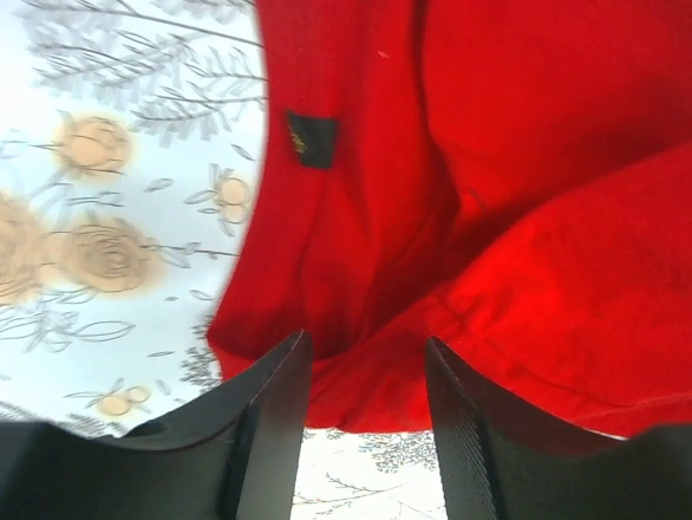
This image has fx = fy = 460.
<question>Would the floral table cover at (x=135, y=112) sit on the left once the photo is rotated through 180 degrees?</question>
<answer>no</answer>
<question>Suppose a camera move to centre the red cloth at (x=534, y=200) is too small. Which side of centre will the red cloth at (x=534, y=200) still be on, left or right?</question>
<answer>right</answer>
